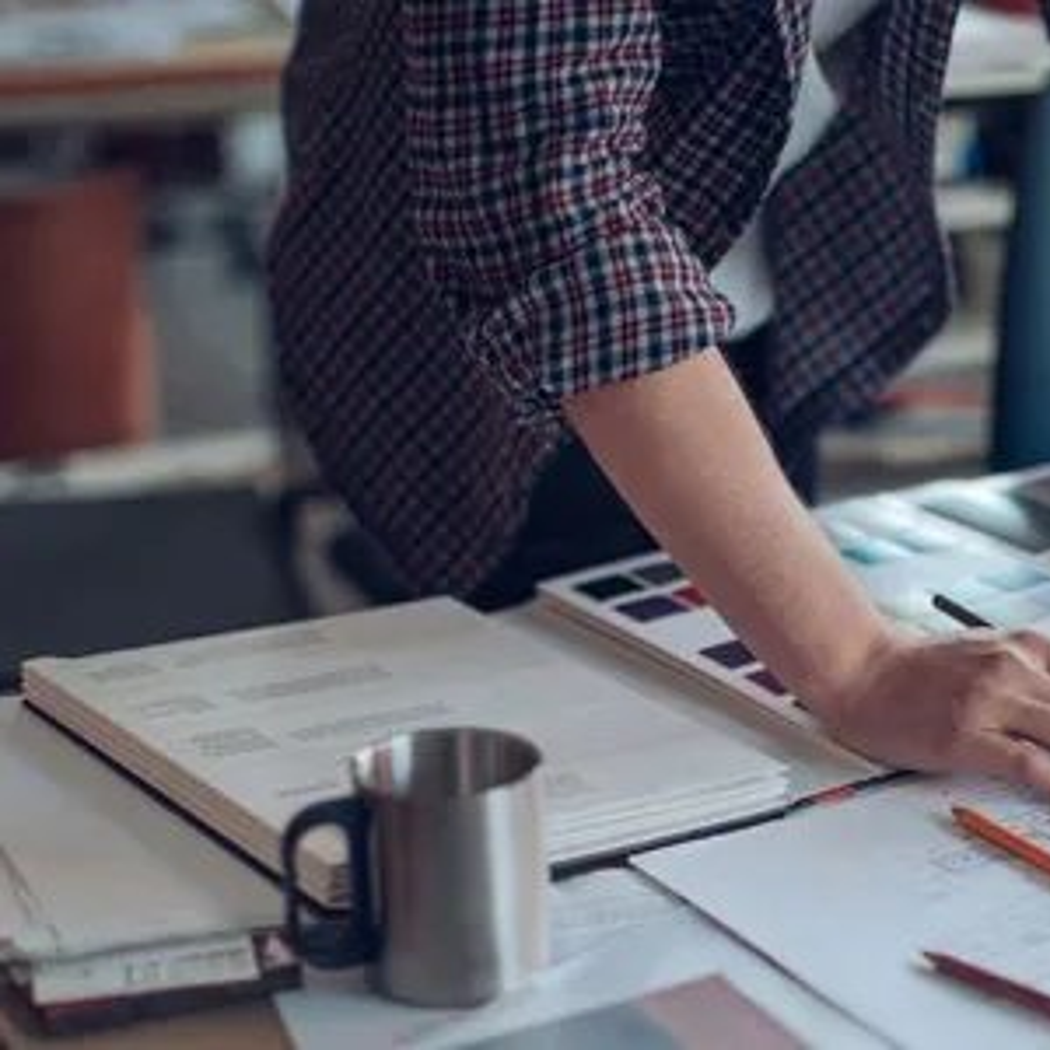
Please check if the stainless steel mug located at [435, 869]'s width goes beyond 0.44 ft. Answer yes or no.
=> No.
What's the overall length of the notebook located at [376, 691]? Report lengths in feet. A rough figure will do.
=> 1
